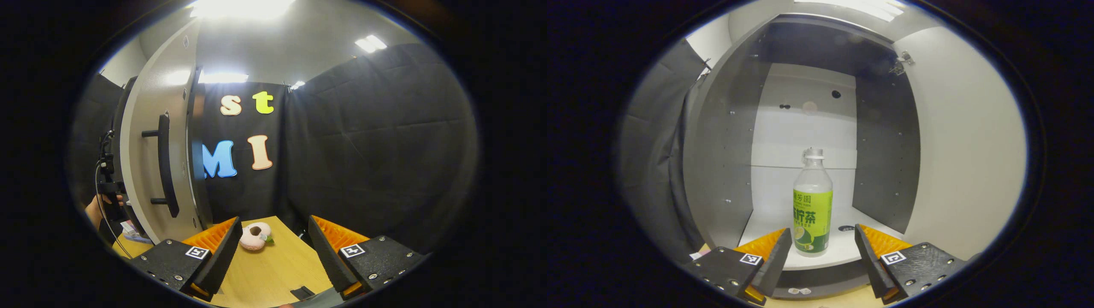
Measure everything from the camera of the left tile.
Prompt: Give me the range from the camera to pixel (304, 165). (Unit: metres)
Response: About 0.946 metres.

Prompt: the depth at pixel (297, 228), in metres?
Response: Somewhere near 0.970 metres.

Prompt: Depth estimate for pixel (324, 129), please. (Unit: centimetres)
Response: About 82.2 centimetres from the camera.

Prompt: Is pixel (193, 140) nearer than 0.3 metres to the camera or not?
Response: nope

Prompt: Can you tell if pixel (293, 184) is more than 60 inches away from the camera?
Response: nope

